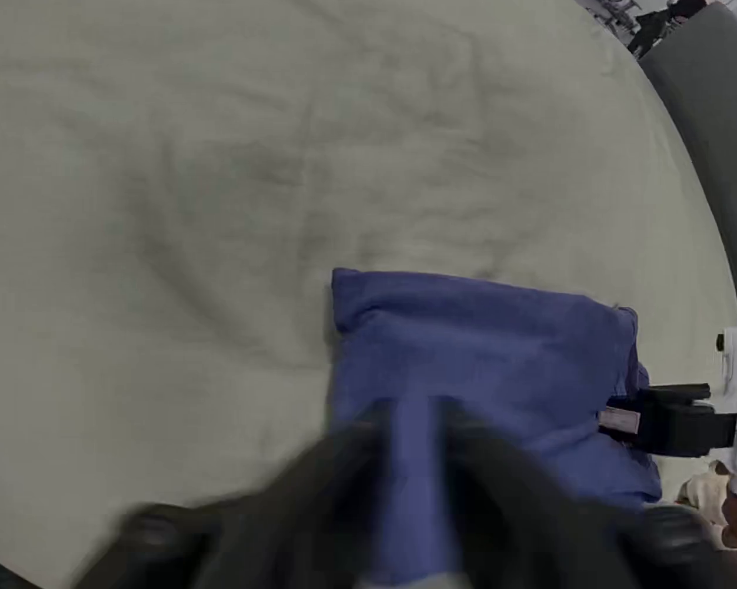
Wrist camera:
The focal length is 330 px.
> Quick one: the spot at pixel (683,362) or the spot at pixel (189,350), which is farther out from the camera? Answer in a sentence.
Comparing how far the spot at pixel (189,350) and the spot at pixel (683,362) are from the camera, the farther is the spot at pixel (683,362).
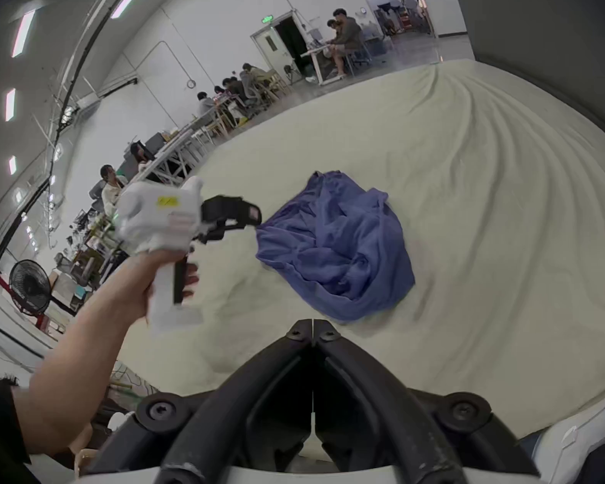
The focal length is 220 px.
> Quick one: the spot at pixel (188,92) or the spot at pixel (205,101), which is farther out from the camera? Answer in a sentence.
Comparing how far the spot at pixel (205,101) and the spot at pixel (188,92) are from the camera, the farther is the spot at pixel (188,92).
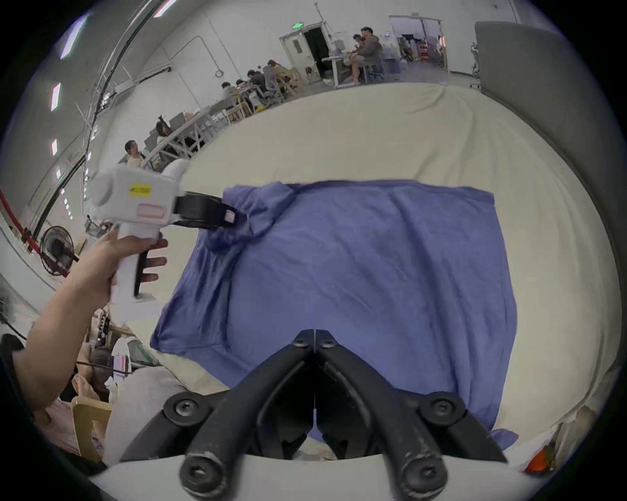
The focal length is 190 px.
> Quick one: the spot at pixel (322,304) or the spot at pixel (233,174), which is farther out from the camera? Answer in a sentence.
Comparing how far the spot at pixel (233,174) and the spot at pixel (322,304) are from the camera, the farther is the spot at pixel (233,174).
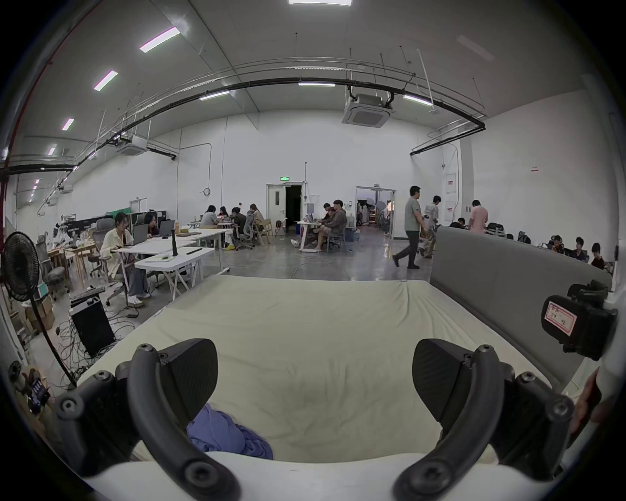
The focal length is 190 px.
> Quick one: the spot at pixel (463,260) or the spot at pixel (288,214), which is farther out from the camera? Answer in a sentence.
Comparing how far the spot at pixel (288,214) and the spot at pixel (463,260) are from the camera, the farther is the spot at pixel (288,214).
